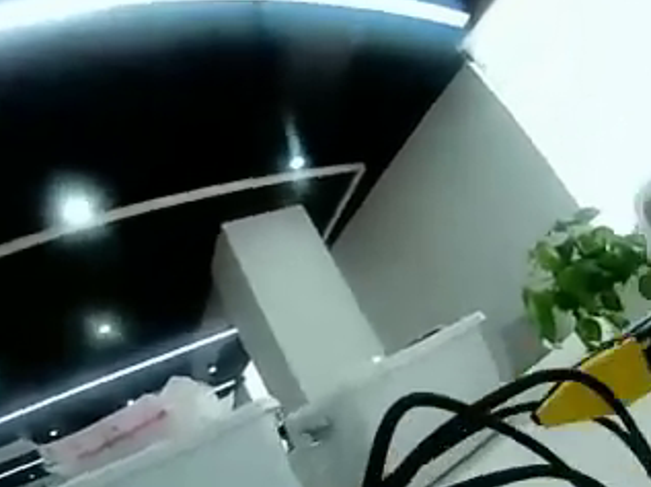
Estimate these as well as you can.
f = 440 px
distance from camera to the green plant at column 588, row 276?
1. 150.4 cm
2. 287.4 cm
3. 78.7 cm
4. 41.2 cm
3.
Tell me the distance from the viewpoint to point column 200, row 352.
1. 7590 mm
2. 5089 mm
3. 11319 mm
2.
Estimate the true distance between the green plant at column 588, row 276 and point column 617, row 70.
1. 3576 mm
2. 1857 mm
2.
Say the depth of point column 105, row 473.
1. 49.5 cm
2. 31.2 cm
1.
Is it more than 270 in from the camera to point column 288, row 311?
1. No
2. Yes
1.
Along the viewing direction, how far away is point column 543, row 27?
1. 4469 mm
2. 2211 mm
2.
